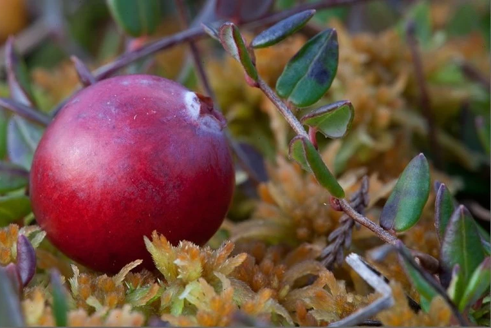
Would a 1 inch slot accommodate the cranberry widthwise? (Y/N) Y.
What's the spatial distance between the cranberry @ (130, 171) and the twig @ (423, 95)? 1.5 inches.
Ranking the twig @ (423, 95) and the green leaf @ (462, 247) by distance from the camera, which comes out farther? The twig.
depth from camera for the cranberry 2.1 inches.
